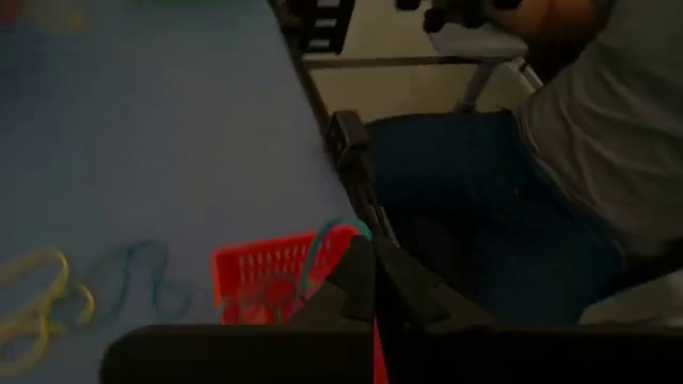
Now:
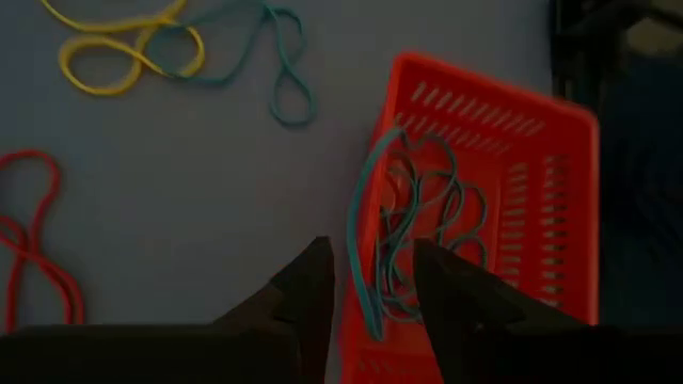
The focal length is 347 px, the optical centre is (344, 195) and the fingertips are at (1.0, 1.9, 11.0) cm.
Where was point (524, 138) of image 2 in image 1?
[328, 250]
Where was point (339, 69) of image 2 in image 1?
[196, 263]
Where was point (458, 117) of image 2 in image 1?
[278, 260]
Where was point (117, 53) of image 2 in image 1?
[26, 338]
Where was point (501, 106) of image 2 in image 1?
[296, 245]
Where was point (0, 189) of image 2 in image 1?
out of view
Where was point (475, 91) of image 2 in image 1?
[273, 246]
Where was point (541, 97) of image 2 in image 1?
[318, 230]
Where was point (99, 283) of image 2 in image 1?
out of view
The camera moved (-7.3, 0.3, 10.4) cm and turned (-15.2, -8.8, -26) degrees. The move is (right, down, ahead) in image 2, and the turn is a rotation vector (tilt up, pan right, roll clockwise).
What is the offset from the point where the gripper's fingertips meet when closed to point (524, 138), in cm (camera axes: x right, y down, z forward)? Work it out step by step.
In image 1: (328, 250)
Lens distortion: small
Without the rotation = (328, 250) rotated by (15.2, 8.8, 26) degrees = (378, 160)
Parallax in x = 378 − 524 = -146 px
Pixels from centre = 378 − 344 = 34 px
Depth = (focal length × move right − pixels from centre × move ahead) / parallax = (347 × (-7.3) − 34 × 10.4) / (-146) = (-2533.1 − 353.6) / (-146) = -2886.7 / (-146) = 19.8 cm
Right of the camera = (x − centre x) × depth / focal length = (524 − 344) × 19.8 / 347 = 10.3 cm
Down from the camera = (y − centre y) × depth / focal length = (138 − 195) × 19.8 / 347 = -3.3 cm
From the fingertips = (right, down, depth) − fingertips = (10.3, -3.3, 19.8) − (1.0, 1.9, 11.0) = (9.3, -5.2, 8.8) cm
Between the fingers? no
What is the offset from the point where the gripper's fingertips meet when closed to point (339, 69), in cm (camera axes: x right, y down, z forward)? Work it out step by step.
In image 1: (196, 263)
Lens distortion: small
Without the rotation = (196, 263) rotated by (15.2, 8.8, 26) degrees = (260, 115)
Parallax in x = 260 − 339 = -79 px
Pixels from centre = 260 − 344 = -84 px
Depth = (focal length × move right − pixels from centre × move ahead) / parallax = (347 × (-7.3) − (-84) × 10.4) / (-79) = (-2533.1 − (-873.6)) / (-79) = -1659.5 / (-79) = 21.0 cm
Right of the camera = (x − centre x) × depth / focal length = (339 − 344) × 21.0 / 347 = -0.3 cm
Down from the camera = (y − centre y) × depth / focal length = (69 − 195) × 21.0 / 347 = -7.6 cm
From the fingertips = (right, down, depth) − fingertips = (-0.3, -7.6, 21.0) − (1.0, 1.9, 11.0) = (-1.3, -9.5, 10.0) cm
Between the fingers? no
